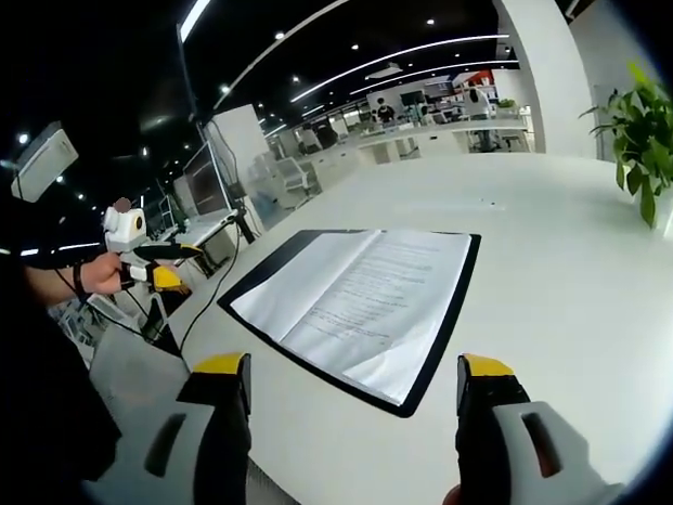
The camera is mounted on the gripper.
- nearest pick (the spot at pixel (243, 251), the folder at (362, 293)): folder at (362, 293)
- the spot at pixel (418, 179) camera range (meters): 0.718
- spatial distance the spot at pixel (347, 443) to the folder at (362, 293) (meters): 0.207
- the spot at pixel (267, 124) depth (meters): 4.243
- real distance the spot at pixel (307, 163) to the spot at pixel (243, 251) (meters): 2.824
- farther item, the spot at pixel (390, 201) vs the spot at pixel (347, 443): spot at pixel (390, 201)
